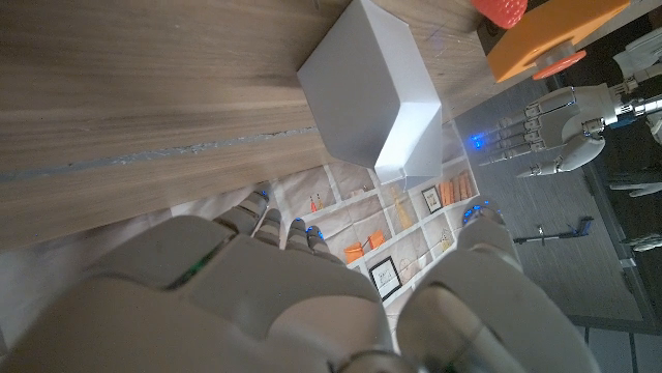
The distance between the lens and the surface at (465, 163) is one hundred two centimetres.
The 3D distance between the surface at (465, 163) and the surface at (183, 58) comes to one hundred ten centimetres.
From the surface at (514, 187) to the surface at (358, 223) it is one hundred sixty-three centimetres.
